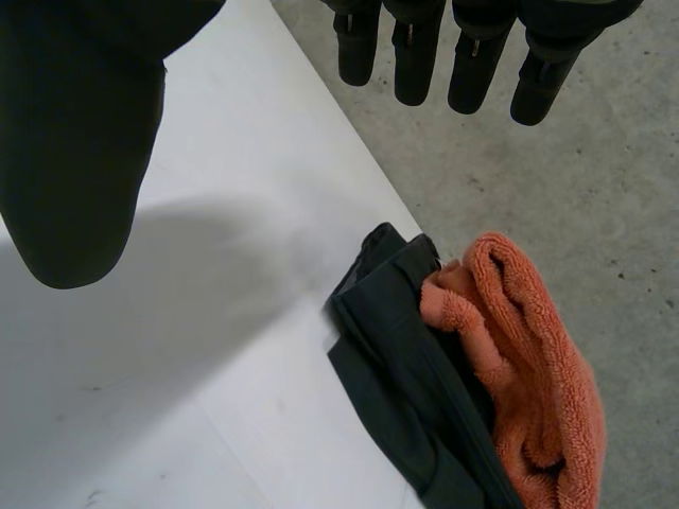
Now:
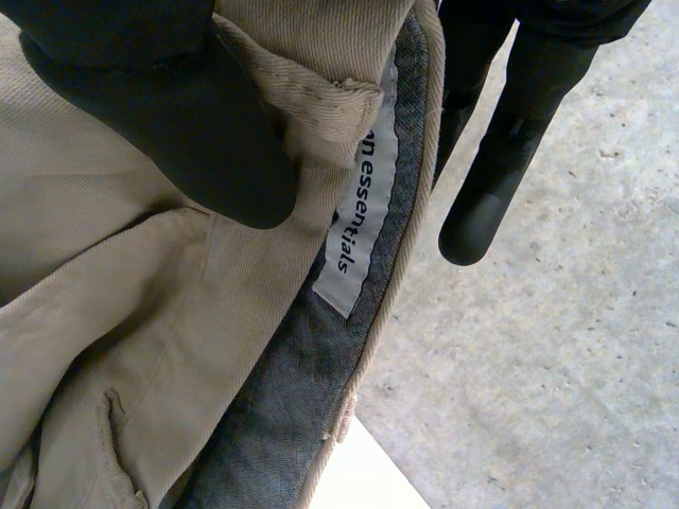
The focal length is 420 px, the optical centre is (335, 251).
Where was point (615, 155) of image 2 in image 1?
out of view
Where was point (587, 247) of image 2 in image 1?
out of view
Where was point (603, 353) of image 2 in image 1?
[630, 48]
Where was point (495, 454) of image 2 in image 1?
[482, 155]
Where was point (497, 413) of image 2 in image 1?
[494, 112]
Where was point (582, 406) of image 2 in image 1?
[587, 108]
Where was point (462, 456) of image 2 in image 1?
[447, 157]
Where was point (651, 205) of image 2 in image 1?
out of view
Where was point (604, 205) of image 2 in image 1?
out of view
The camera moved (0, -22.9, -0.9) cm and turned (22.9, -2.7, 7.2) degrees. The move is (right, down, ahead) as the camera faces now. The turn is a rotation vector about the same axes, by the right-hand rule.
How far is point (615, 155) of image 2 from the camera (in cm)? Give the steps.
In image 1: out of view, so can't triangulate
Depth ≈ 60.1 cm
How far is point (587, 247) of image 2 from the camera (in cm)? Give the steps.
In image 1: out of view, so can't triangulate
Depth ≈ 60.6 cm
